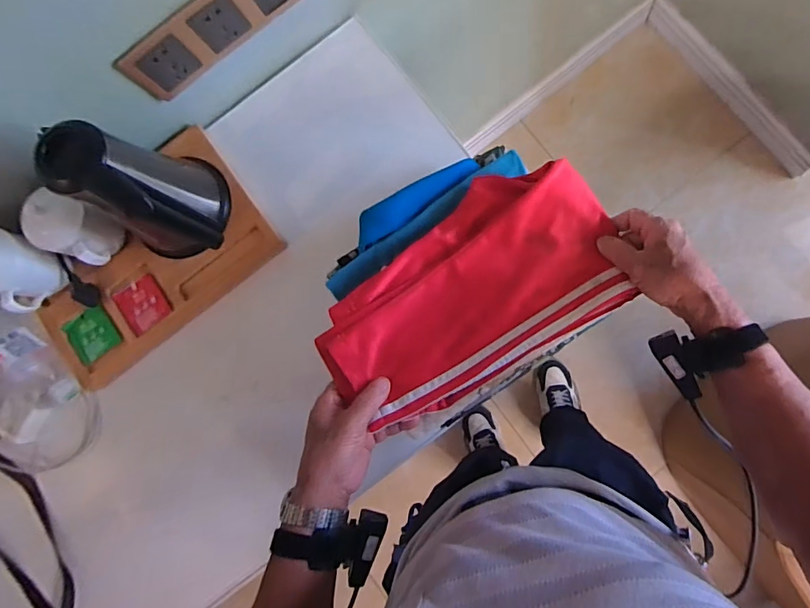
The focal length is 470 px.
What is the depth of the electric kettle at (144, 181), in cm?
62.5
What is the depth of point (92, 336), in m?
0.700
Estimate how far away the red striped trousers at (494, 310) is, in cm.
52.8
